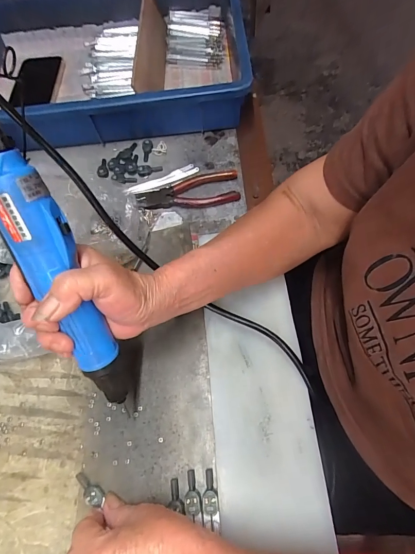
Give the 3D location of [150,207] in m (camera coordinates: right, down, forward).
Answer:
(-0.074, -0.091, 0.438)

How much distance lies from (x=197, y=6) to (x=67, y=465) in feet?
2.19

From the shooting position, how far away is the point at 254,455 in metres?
0.30

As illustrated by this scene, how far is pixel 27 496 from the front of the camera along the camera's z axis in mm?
314

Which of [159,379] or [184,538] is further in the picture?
[159,379]

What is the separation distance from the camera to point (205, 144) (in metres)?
0.48

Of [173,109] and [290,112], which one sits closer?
[173,109]

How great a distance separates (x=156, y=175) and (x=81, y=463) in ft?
1.15

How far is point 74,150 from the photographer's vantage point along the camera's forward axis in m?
0.50

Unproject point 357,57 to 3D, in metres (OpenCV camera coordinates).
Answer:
(0.607, -0.886, 1.361)

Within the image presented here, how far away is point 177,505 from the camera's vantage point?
0.29 m

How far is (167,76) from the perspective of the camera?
547mm

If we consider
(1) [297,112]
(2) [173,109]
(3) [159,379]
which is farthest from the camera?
(1) [297,112]

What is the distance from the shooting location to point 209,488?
0.980 feet

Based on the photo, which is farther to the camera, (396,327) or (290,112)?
(290,112)

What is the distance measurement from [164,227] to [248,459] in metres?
0.28

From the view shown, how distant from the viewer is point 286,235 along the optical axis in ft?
1.08

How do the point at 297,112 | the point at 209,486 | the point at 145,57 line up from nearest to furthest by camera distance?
the point at 209,486
the point at 145,57
the point at 297,112

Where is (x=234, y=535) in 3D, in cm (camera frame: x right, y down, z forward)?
(2.2, 20.8, 27.2)

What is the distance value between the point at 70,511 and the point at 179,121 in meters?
0.46

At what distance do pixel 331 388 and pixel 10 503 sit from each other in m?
0.34

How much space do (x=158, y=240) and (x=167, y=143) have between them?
16.2 centimetres

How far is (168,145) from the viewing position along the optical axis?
484 mm
